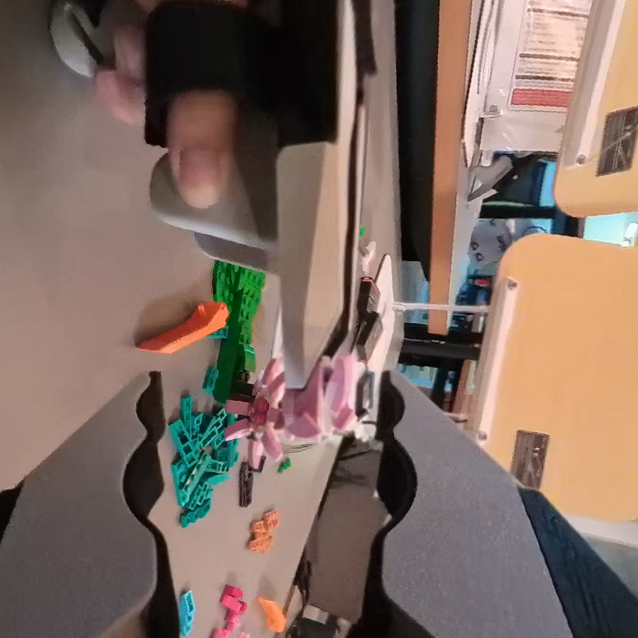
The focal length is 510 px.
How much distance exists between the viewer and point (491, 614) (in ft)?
0.214

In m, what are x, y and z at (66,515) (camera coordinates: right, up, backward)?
(-0.043, -0.034, -0.077)

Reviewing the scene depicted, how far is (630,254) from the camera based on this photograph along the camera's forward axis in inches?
27.57

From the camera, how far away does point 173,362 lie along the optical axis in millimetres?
281

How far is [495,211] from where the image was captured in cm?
343.0

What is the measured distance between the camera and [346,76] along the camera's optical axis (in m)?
0.151

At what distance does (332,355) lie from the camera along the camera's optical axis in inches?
6.56

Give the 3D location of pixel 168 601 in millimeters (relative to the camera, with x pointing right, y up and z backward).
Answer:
(-23, -42, -67)

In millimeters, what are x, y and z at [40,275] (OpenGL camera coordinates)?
(-109, 14, -194)

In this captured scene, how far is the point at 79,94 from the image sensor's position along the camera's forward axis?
21.2 cm

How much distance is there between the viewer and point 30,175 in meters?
0.190

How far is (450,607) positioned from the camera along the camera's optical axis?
66mm
